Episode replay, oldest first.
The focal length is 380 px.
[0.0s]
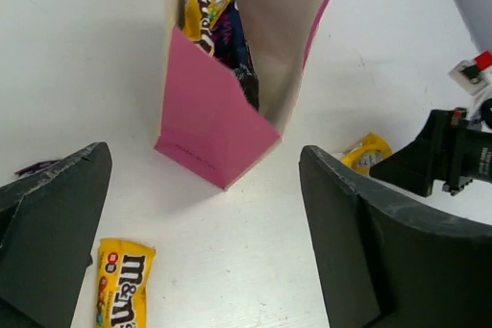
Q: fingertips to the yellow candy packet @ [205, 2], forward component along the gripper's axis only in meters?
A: 0.22
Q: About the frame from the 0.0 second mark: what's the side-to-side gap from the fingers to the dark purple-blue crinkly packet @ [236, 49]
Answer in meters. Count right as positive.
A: 0.02
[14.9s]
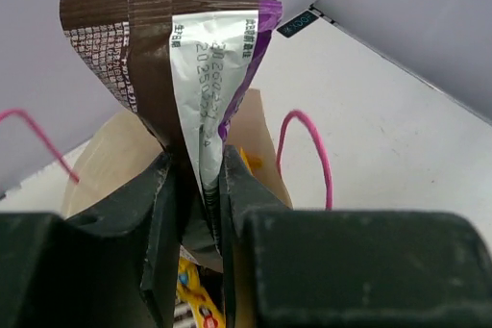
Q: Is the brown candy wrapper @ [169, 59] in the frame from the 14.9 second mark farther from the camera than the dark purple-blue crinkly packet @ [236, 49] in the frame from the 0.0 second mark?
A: no
